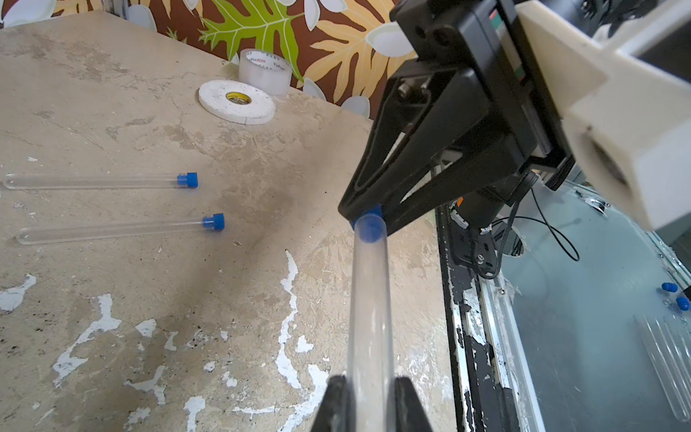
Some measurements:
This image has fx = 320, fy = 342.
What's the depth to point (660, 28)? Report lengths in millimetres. 81 millimetres, roughly.
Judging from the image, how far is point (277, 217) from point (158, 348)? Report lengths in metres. My estimate is 0.181 metres.
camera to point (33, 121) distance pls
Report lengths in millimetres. 401 millimetres.
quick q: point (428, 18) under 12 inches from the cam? yes
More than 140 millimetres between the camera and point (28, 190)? yes
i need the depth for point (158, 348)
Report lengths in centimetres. About 26.7 centimetres.
